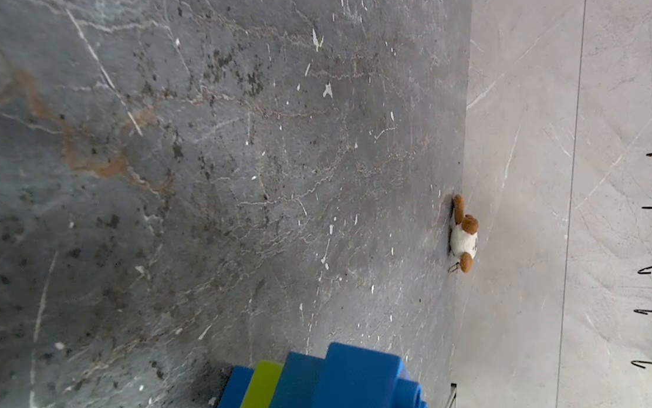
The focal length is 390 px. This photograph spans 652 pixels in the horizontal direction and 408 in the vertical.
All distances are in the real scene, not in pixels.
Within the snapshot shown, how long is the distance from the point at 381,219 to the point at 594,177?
1.692 ft

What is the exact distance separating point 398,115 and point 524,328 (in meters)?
0.516

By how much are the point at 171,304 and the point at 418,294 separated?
0.334 m

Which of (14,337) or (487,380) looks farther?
(487,380)

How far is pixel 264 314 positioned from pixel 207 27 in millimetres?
107

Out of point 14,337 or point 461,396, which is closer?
point 14,337

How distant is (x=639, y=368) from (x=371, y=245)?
59.7 centimetres

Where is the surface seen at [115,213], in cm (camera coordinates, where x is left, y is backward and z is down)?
(5.7, -11.6, 0.3)

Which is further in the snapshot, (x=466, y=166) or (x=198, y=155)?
(x=466, y=166)

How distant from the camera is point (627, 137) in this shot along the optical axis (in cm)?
60.6

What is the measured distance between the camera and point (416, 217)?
404 millimetres

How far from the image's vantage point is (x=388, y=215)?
0.322 meters

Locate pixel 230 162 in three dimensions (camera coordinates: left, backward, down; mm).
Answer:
(35, -156, -14)

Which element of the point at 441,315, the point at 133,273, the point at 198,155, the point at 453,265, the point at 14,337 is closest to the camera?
the point at 14,337

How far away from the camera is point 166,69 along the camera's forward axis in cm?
13.2

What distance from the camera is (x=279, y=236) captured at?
0.606 ft

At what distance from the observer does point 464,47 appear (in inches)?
24.34

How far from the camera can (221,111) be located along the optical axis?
0.153 metres

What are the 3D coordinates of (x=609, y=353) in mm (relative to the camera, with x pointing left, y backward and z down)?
(-475, -593, 233)

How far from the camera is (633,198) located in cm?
59.4

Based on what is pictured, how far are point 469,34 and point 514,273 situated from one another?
0.394 m

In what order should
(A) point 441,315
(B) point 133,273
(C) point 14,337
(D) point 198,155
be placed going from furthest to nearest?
(A) point 441,315
(D) point 198,155
(B) point 133,273
(C) point 14,337

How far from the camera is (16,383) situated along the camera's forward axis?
9.4cm
